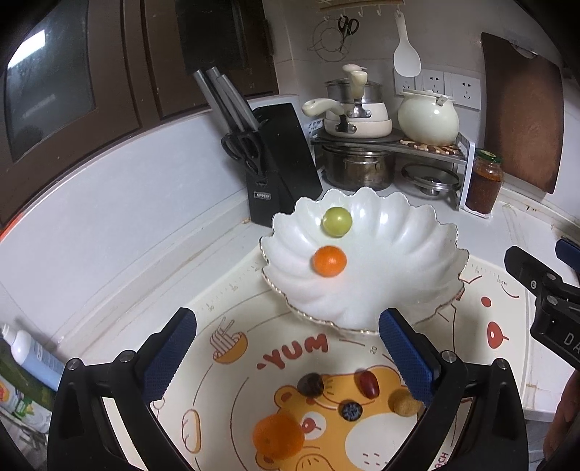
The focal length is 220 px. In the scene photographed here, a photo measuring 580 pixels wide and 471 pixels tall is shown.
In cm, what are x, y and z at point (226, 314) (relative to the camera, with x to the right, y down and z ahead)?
(-8.6, 9.7, 29.9)

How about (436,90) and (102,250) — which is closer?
(102,250)

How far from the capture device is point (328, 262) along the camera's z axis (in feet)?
0.975

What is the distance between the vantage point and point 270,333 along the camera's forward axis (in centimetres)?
26.7

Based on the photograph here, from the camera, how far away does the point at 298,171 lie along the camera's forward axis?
16.58 inches

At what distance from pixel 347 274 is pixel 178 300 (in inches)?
10.67

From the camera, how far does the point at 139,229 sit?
1.055 feet

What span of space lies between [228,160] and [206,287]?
25.7 centimetres

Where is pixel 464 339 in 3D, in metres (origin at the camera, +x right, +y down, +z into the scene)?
(0.225, 0.119, 0.198)

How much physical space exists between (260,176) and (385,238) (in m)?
0.252

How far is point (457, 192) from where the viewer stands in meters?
0.420

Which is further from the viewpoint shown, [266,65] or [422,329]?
[266,65]

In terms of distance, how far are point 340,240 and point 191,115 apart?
0.366 meters

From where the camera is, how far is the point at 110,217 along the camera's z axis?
0.274m

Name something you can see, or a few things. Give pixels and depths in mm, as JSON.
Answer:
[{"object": "black knife block", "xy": [279, 163], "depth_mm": 369}, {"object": "green fruit", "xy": [337, 222], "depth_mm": 362}, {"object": "tan fruit", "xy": [403, 402], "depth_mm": 153}, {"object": "red date", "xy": [369, 384], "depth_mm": 181}, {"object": "dark berry", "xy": [311, 384], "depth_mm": 189}, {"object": "cartoon placemat", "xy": [290, 348], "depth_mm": 247}]

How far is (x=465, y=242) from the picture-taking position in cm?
33.2

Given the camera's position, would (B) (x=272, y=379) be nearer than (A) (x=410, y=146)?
Yes

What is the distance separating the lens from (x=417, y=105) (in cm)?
35.8
